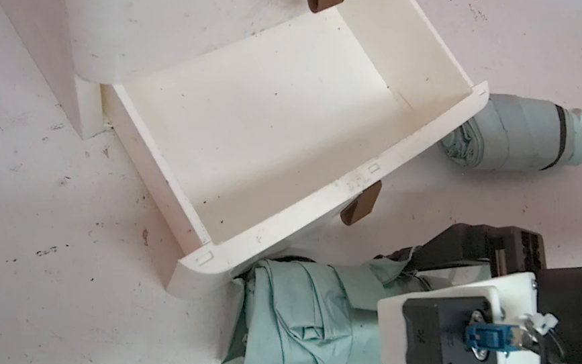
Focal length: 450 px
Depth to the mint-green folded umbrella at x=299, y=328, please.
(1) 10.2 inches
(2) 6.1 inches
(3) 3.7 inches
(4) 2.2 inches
1
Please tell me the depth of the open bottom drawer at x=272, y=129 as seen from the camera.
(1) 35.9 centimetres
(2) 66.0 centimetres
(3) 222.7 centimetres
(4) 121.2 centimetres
1
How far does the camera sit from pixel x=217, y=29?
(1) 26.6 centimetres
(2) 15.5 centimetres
1
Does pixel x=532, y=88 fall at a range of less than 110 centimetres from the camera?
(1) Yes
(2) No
1
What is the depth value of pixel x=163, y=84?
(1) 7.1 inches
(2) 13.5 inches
2
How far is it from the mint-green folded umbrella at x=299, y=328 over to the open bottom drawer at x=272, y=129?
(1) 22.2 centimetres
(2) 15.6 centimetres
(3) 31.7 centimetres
2
